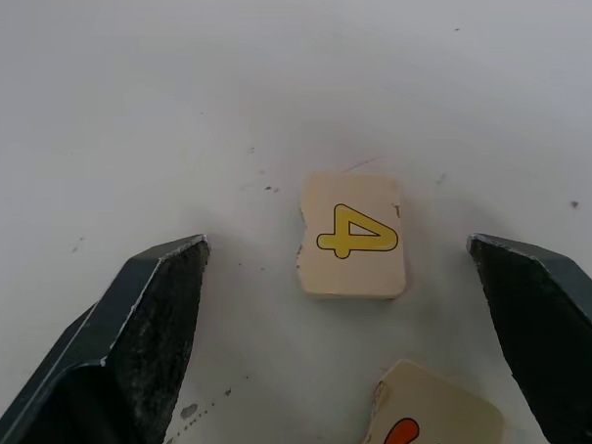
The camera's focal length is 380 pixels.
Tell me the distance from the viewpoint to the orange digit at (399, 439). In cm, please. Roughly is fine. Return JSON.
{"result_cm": 8}

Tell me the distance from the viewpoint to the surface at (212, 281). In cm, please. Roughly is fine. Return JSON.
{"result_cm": 10}

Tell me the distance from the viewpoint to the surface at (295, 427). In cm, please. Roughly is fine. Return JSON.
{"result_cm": 9}

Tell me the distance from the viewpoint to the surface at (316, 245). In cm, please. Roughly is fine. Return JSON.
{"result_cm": 10}

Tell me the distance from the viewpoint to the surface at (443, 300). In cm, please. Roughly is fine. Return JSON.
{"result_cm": 10}

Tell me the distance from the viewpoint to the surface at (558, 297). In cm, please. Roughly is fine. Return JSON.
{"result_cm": 7}

